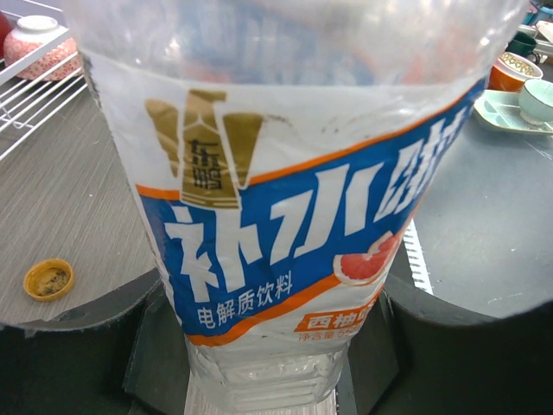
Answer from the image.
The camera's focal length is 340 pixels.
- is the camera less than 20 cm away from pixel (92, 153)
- Nope
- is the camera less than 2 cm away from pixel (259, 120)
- Nope
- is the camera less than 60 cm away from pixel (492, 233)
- Yep
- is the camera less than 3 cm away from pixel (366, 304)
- Nope
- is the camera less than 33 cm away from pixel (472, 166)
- Nope
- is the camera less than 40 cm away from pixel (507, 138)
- Nope
